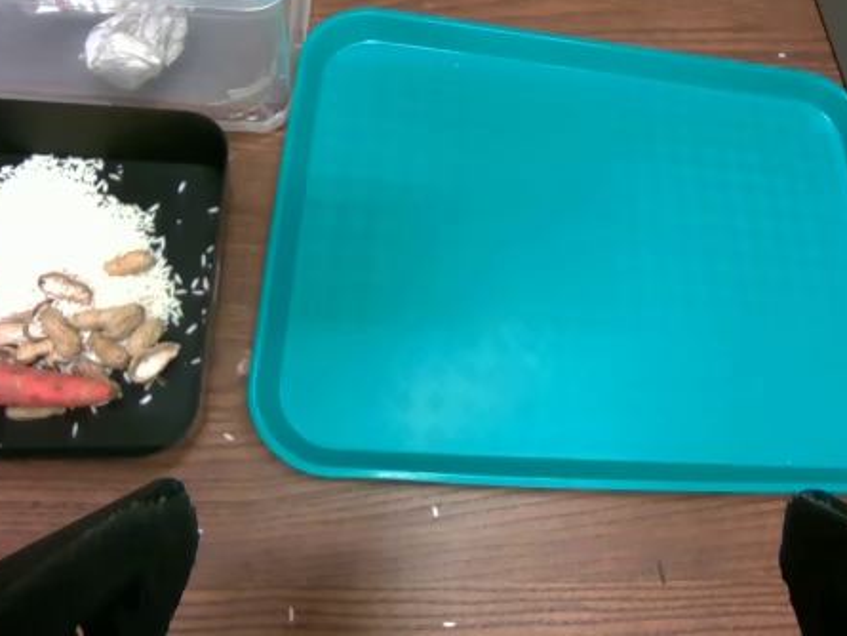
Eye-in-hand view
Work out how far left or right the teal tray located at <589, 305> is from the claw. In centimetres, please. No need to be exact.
Right 6 centimetres
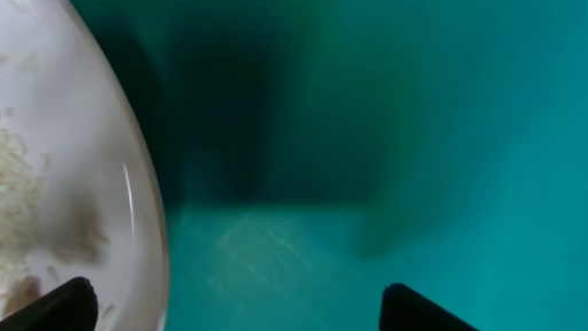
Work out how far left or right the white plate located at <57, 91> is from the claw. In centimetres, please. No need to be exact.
Left 5 centimetres
